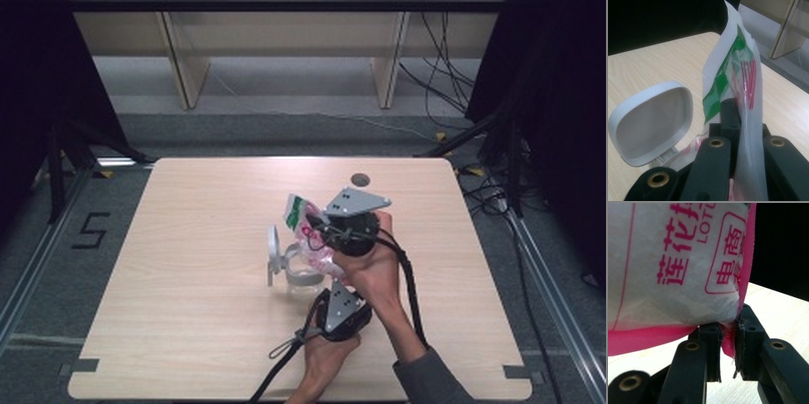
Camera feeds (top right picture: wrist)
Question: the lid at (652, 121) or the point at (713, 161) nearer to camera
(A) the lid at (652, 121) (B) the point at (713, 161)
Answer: B

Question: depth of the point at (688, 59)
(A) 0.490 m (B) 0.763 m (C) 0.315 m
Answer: A

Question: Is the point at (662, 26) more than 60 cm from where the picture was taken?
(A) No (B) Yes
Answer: B

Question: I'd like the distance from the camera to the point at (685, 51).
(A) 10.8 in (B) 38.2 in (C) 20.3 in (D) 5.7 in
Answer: C

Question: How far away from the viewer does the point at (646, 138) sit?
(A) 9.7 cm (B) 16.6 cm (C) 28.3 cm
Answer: B

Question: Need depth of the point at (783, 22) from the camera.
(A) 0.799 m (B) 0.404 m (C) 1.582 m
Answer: C

